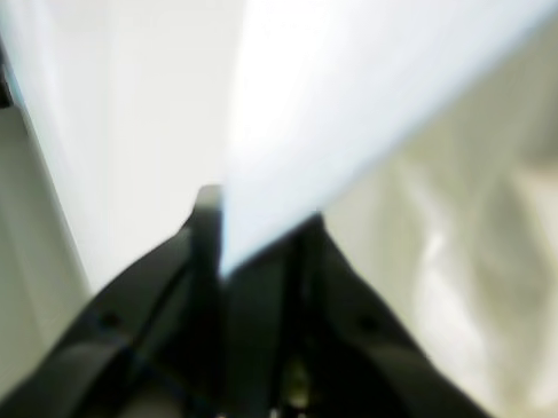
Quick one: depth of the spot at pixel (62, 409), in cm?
Approx. 6.7 cm.
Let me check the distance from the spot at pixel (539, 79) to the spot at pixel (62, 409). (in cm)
Approx. 10.9 cm.
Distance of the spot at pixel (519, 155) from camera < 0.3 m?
Yes.
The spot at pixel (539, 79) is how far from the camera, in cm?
Approx. 12.9 cm.
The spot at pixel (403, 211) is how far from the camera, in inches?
Approx. 7.1 in.
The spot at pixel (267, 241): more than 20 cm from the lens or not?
No.
